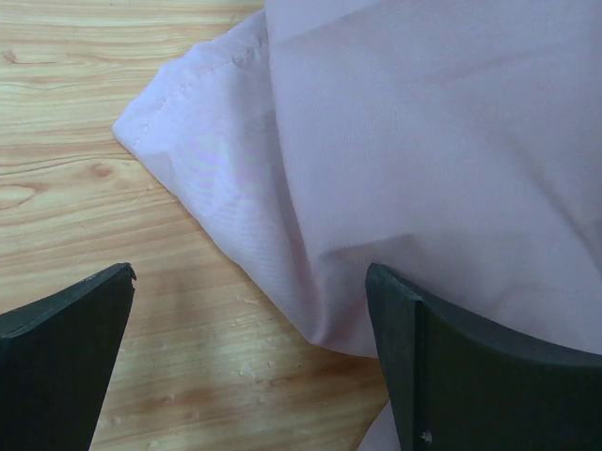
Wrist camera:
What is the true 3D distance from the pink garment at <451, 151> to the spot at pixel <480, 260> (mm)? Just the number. 37
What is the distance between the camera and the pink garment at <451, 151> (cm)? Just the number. 14.1
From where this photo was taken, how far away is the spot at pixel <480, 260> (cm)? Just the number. 13.4
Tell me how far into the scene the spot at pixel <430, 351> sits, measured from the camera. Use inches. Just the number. 3.8
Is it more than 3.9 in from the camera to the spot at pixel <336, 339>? yes
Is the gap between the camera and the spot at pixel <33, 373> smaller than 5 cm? no
